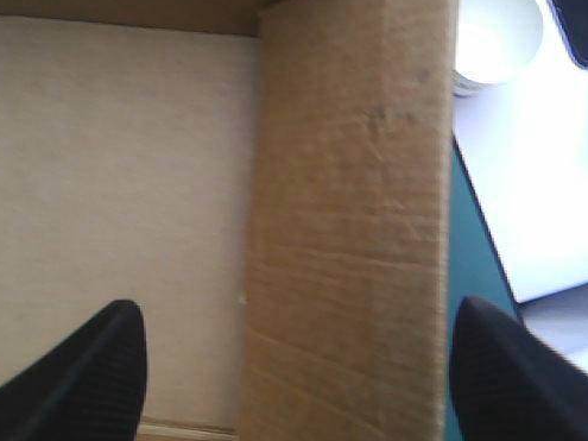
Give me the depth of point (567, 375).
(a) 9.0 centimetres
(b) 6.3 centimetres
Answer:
(a) 9.0 centimetres
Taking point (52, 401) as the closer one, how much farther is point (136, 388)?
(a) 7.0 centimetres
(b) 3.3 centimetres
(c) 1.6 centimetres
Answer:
(b) 3.3 centimetres
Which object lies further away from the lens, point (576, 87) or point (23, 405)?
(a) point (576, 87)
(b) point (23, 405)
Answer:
(a) point (576, 87)
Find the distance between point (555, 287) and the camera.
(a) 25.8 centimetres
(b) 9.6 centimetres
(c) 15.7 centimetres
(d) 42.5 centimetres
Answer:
(d) 42.5 centimetres
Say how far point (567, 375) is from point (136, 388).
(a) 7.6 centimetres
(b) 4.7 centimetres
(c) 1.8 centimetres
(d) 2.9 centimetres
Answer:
(a) 7.6 centimetres
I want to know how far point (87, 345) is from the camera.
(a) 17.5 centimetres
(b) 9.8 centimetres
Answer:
(b) 9.8 centimetres
